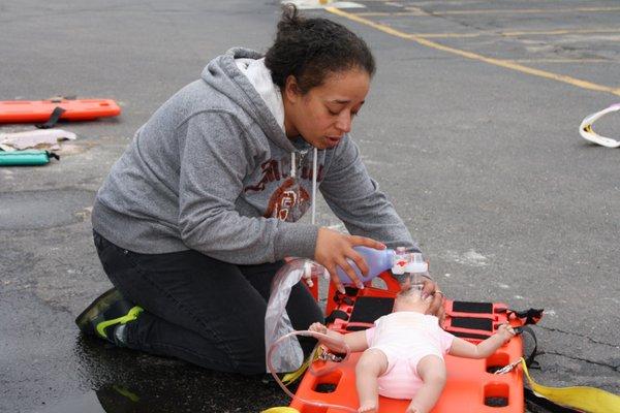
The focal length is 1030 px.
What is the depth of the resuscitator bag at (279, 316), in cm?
341.4
